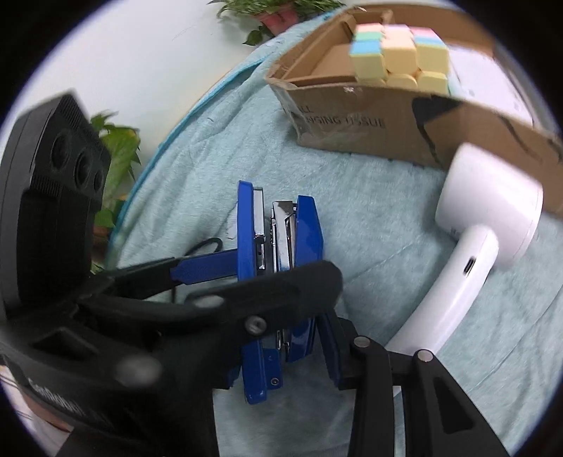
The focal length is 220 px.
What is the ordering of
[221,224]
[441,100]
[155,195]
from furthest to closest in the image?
[155,195]
[221,224]
[441,100]

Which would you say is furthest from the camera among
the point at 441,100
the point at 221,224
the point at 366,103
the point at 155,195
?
the point at 155,195

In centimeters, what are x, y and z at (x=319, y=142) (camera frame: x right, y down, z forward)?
(3.1, -8.5, 17.6)

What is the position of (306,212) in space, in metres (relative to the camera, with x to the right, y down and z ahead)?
(0.014, -0.017, 0.132)

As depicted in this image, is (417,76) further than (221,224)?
No

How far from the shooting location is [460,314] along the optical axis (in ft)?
0.228

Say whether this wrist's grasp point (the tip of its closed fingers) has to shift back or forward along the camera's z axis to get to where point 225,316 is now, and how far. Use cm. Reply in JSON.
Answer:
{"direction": "back", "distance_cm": 6.7}

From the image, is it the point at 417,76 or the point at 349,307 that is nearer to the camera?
the point at 417,76

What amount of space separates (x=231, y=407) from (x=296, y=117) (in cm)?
23.8

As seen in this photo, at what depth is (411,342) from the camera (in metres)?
0.079

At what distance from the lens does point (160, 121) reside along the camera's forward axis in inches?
23.43

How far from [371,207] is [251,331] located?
0.419 feet

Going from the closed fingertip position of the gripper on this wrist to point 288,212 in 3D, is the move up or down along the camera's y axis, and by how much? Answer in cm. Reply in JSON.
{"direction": "up", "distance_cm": 5.3}

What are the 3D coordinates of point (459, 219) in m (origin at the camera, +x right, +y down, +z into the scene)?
(0.087, -0.010, 0.081)

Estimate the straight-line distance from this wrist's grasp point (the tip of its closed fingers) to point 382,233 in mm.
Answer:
80

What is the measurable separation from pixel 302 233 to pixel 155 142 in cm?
76.4

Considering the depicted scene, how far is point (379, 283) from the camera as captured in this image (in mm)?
129

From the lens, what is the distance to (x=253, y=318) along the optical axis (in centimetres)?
6.5

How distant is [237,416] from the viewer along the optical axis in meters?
0.122

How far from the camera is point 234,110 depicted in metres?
0.333

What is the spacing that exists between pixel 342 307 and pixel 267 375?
6.4cm

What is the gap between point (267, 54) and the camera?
1.225ft

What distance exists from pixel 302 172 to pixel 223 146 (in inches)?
6.17

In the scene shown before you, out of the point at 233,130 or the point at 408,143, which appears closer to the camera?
the point at 408,143

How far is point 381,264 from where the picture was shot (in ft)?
0.437

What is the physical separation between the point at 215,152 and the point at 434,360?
33.1 centimetres

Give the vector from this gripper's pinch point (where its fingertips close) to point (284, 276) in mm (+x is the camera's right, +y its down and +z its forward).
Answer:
(-1, -23, -50)
